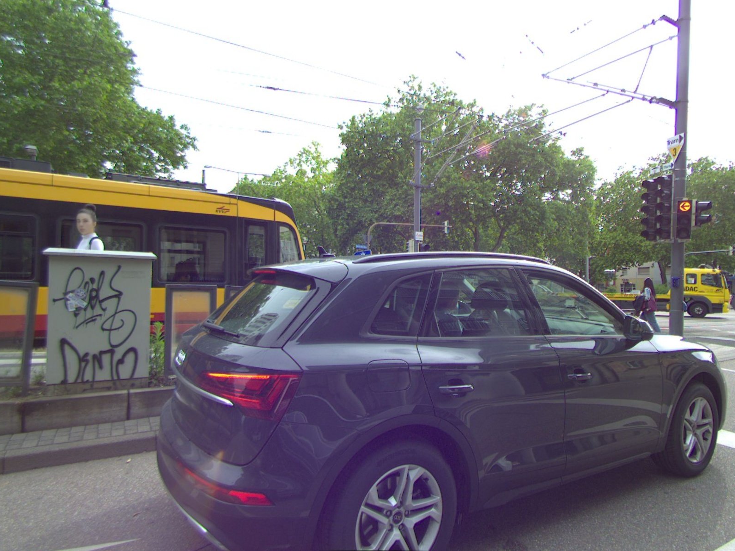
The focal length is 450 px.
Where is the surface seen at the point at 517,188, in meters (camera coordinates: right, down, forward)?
(12.34, -6.88, 37.11)

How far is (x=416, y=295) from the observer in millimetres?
2432

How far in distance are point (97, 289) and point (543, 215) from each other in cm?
3717

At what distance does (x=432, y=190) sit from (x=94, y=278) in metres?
34.6

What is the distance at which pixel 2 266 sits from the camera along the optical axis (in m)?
10.4

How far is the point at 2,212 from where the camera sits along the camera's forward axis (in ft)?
27.8

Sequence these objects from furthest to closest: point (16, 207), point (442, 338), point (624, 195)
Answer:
point (624, 195) → point (16, 207) → point (442, 338)

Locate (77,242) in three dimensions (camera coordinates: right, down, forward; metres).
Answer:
(-3.04, -0.34, 4.81)

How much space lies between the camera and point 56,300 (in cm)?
400

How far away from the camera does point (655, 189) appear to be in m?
9.80

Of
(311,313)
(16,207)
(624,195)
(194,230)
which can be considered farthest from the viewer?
(624,195)

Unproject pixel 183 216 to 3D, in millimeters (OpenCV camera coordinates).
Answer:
(-4018, -1241, 9982)

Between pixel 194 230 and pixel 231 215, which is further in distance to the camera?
pixel 194 230

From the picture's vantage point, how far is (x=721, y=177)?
56.6 metres

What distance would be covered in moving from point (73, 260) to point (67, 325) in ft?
1.84

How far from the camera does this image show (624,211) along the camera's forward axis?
7228 cm

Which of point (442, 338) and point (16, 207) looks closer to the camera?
point (442, 338)

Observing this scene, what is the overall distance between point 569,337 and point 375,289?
137 cm

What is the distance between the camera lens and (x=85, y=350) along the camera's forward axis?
4.09m

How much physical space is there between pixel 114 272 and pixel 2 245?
871 centimetres

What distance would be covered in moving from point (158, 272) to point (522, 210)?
32.0m

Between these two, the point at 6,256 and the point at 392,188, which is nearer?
the point at 6,256

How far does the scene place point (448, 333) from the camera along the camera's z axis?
357 cm
